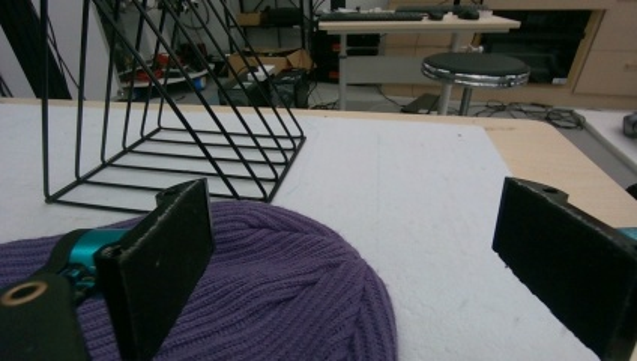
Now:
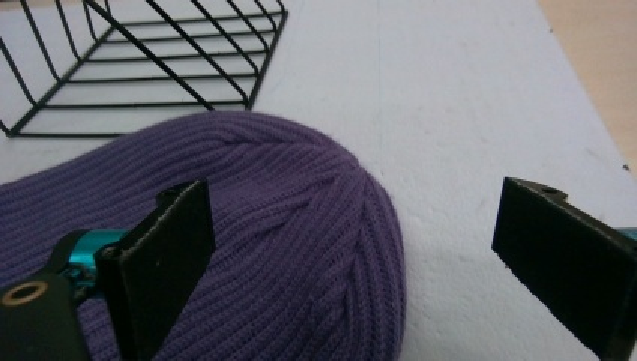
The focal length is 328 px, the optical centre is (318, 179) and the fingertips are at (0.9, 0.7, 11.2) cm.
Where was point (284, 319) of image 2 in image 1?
out of view
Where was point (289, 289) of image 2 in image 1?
[294, 353]
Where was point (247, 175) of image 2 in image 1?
[263, 255]
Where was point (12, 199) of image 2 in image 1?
[43, 252]
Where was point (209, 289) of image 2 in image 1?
[220, 347]
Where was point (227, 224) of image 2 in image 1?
[244, 292]
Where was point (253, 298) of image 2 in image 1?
[259, 359]
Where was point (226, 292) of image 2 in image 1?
[235, 352]
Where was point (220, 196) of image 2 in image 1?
[238, 269]
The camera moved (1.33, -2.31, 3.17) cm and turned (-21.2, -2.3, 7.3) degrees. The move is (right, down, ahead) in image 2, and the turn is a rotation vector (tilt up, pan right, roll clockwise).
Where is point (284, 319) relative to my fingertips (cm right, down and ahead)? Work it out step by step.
Same point in image 1: out of view, so can't triangulate
Depth ≈ 12.2 cm
Right of the camera = (x - centre x) × depth / focal length = (284 - 318) × 12.2 / 328 = -1.3 cm
Down from the camera = (y - centre y) × depth / focal length = (319 - 179) × 12.2 / 328 = 5.2 cm
Offset = (right, down, depth) - fingertips = (-1.3, 5.2, 12.2) - (0.9, 0.7, 11.2) = (-2.2, 4.5, 1.0) cm
Between the fingers? no
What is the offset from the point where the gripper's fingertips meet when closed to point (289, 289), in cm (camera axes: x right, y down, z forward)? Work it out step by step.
Same point in image 1: (294, 353)
Lens distortion: small
With the camera's turn undone = (294, 353) rotated by (21.2, 2.3, -7.3) degrees = (322, 219)
Parallax in y = 219 - 289 = -70 px
Pixels from centre = 219 - 179 = 40 px
Depth = (focal length × move down - pixels from centre × move ahead) / parallax = (328 × (-2.31) - 40 × 3.17) / (-70) = (-757.68 - 126.8) / (-70) = -884.48 / (-70) = 12.6 cm
Right of the camera = (x - centre x) × depth / focal length = (289 - 318) × 12.6 / 328 = -1.1 cm
Down from the camera = (y - centre y) × depth / focal length = (289 - 179) × 12.6 / 328 = 4.2 cm
Offset = (right, down, depth) - fingertips = (-1.1, 4.2, 12.6) - (0.9, 0.7, 11.2) = (-2.0, 3.5, 1.4) cm
Between the fingers? no
